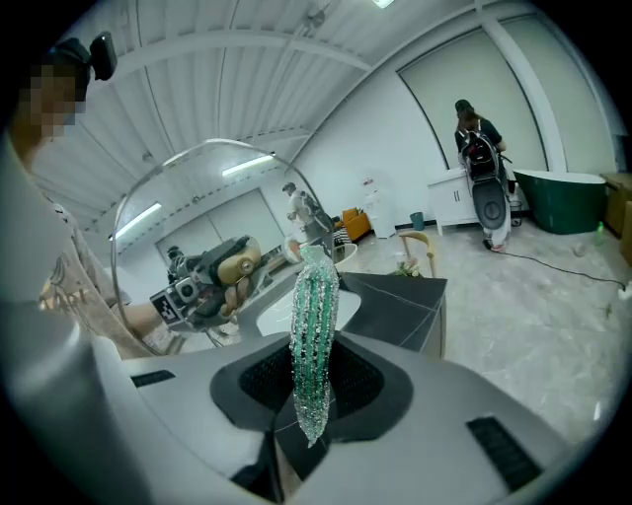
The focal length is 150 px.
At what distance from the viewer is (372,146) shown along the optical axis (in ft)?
7.41

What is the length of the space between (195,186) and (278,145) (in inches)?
87.15

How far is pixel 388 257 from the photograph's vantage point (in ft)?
6.81

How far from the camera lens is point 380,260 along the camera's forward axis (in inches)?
83.20

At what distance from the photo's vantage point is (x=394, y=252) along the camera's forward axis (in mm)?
2107

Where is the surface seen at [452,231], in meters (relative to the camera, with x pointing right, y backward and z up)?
(1.992, -1.711, 0.387)

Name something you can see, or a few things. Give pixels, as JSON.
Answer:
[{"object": "green sparkly scrub cloth", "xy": [314, 324]}, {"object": "glass", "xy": [193, 228]}]

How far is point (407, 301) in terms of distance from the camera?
0.32m

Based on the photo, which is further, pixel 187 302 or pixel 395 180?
pixel 395 180

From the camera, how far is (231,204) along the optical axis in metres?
3.96

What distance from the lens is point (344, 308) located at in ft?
1.39

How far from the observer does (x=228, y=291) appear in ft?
0.61

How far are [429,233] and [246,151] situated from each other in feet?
12.31

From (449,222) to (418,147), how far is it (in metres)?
1.28

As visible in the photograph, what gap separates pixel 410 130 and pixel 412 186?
93.4 cm

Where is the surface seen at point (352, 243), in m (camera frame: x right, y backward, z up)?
(0.770, -3.169, 0.315)

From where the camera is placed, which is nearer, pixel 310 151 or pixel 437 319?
pixel 437 319
